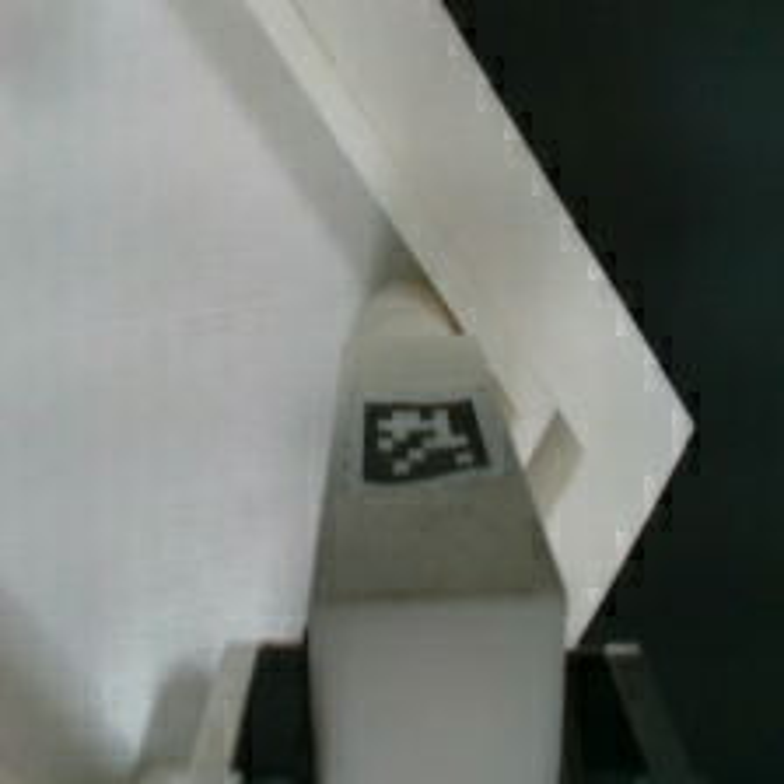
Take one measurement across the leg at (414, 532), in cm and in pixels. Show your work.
Physical size ≈ 2.7 cm
Edges: (320, 532), (544, 532)
Apparent size = 544 − 320 = 224 px
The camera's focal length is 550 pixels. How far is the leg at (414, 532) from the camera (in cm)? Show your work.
Depth = focal length × physical size ÷ apparent size = 550 × 2.7 ÷ 224 = 6.6 cm
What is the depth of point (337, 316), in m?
0.151
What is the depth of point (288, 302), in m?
0.150
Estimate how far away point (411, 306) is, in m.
0.137
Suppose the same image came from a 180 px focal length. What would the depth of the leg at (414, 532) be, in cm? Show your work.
Depth = focal length × physical size ÷ apparent size = 180 × 2.7 ÷ 224 = 2.2 cm
